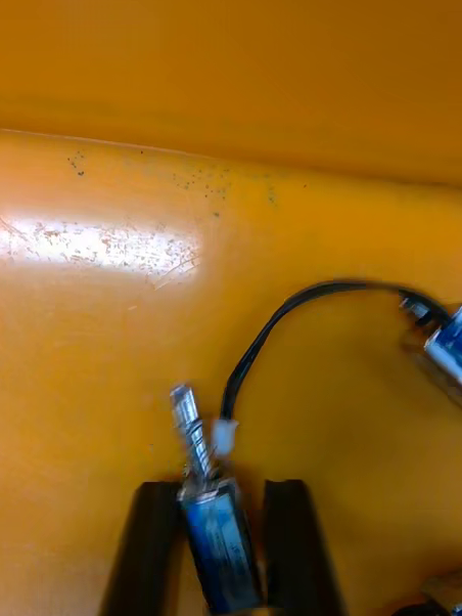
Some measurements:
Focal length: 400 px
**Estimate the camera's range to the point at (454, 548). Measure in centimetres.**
10.5 centimetres.

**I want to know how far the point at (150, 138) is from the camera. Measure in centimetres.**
10.6 centimetres.

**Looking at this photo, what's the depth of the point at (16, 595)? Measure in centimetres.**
10.2 centimetres.

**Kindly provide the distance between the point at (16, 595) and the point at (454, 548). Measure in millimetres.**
114 millimetres.

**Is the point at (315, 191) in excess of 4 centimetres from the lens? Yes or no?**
Yes.

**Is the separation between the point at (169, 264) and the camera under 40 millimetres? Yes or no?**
No.

